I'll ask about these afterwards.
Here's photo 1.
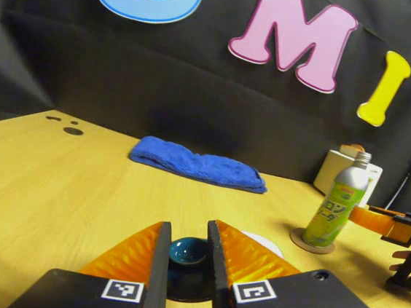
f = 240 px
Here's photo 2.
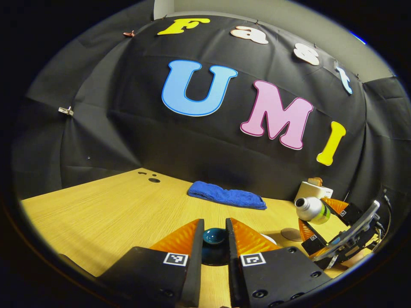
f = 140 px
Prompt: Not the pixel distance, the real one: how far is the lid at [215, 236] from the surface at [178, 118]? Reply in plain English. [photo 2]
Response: Roughly 62.6 centimeters in a straight line.

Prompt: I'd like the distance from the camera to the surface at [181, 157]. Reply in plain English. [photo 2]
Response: Maybe 70.1 centimeters.

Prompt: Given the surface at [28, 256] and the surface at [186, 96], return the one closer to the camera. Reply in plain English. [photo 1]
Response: The surface at [28, 256] is closer to the camera.

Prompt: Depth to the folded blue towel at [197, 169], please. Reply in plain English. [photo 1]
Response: Close to 56.7 centimeters.

